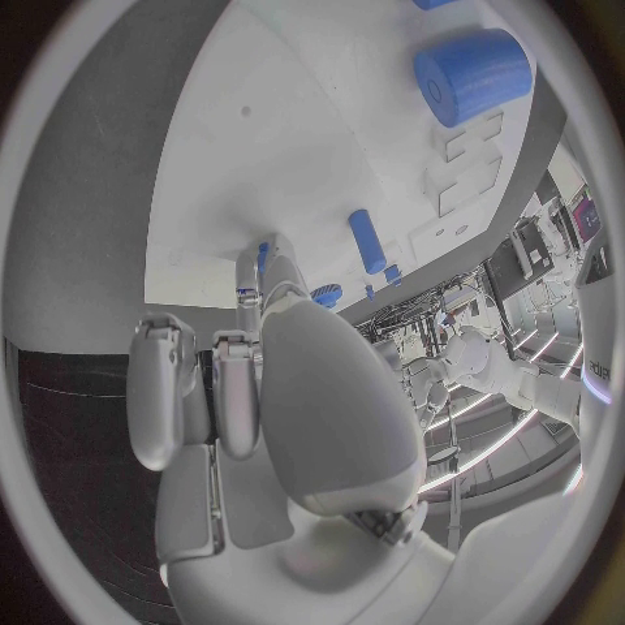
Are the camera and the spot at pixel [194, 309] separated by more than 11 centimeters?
yes
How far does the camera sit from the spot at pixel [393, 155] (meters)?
0.09
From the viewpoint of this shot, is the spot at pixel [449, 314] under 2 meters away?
yes
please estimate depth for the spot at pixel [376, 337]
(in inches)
34
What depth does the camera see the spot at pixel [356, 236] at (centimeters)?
13
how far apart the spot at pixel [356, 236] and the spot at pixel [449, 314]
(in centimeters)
114
